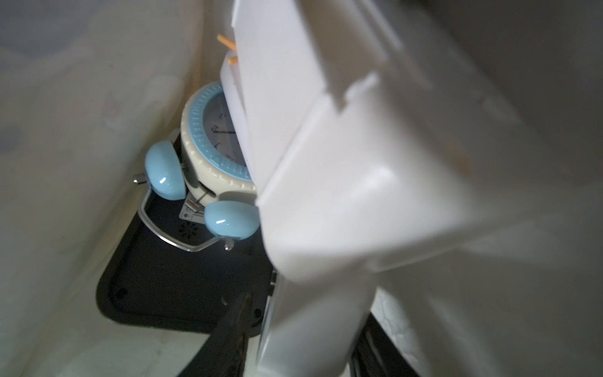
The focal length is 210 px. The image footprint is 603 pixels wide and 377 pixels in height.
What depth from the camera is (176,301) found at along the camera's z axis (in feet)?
0.41

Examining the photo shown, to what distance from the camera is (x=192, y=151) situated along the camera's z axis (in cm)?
11.7

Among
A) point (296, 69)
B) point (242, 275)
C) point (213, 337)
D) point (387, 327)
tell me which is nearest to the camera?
point (296, 69)

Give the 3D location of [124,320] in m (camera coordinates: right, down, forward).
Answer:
(-0.092, 0.066, 0.112)

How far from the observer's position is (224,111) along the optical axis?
5.02 inches

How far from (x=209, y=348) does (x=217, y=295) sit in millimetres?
78

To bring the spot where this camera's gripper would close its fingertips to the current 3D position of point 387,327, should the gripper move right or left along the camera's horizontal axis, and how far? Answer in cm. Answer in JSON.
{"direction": "right", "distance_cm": 4.7}

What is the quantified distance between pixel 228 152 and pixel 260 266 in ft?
0.26

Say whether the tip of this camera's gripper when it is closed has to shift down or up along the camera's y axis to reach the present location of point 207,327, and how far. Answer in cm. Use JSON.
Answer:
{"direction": "down", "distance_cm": 2.8}

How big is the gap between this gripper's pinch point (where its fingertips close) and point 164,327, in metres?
0.08

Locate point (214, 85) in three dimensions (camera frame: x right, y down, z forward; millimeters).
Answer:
(-51, -58, 130)

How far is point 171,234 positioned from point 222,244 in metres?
0.03

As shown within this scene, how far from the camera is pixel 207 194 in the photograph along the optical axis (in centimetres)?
13.0

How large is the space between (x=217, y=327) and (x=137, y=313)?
0.250ft

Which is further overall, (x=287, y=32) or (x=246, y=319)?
(x=246, y=319)

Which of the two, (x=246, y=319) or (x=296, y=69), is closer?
(x=296, y=69)

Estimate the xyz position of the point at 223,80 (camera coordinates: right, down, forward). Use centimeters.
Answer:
(-4.4, -5.7, 12.3)

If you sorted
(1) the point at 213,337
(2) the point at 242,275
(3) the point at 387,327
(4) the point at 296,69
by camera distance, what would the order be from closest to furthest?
(4) the point at 296,69 → (1) the point at 213,337 → (3) the point at 387,327 → (2) the point at 242,275

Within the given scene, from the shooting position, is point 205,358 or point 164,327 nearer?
point 205,358

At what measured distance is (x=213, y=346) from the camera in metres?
0.07

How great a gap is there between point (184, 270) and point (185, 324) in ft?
0.09

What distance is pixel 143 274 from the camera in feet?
0.41

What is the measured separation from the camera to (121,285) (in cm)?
11.8

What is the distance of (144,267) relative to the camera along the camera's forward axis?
0.12 m

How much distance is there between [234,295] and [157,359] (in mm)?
61

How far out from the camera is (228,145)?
12.2 cm

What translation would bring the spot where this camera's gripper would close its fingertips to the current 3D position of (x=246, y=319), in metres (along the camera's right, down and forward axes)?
(-0.022, 0.000, -0.009)
